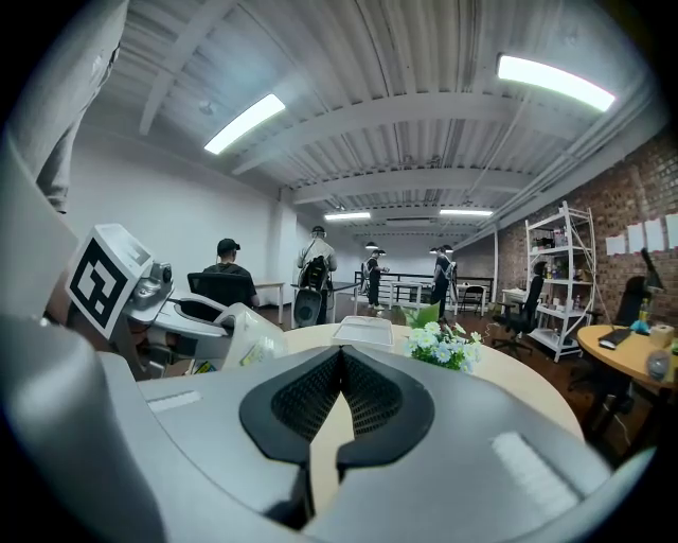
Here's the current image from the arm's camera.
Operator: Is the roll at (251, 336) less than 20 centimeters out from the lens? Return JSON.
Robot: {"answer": true}
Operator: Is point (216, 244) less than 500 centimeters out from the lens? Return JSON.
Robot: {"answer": true}
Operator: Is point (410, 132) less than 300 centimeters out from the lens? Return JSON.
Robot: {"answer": true}
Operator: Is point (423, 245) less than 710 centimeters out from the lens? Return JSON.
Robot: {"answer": true}
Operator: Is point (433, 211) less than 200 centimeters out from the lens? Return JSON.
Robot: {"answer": false}
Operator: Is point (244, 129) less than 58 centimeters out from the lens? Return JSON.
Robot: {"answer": false}
